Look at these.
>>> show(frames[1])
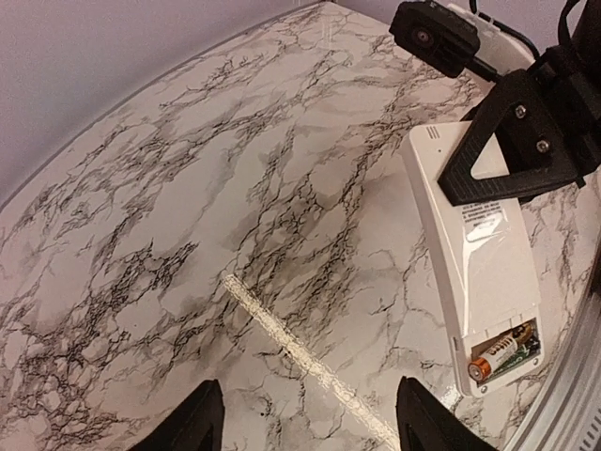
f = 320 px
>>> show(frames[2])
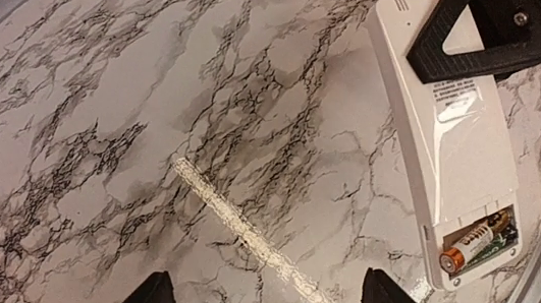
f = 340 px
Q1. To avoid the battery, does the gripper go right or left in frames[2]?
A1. Left.

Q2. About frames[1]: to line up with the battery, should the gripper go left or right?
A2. Right.

